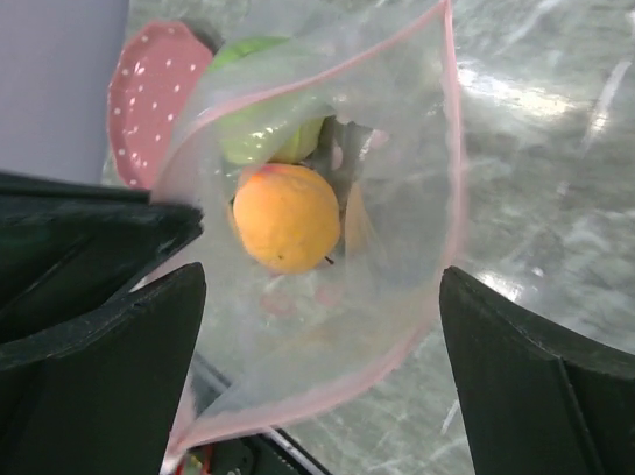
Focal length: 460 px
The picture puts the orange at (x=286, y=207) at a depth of 12.3 inches.
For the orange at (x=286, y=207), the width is 2.9 inches.
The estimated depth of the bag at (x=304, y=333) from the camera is 16.2 inches.
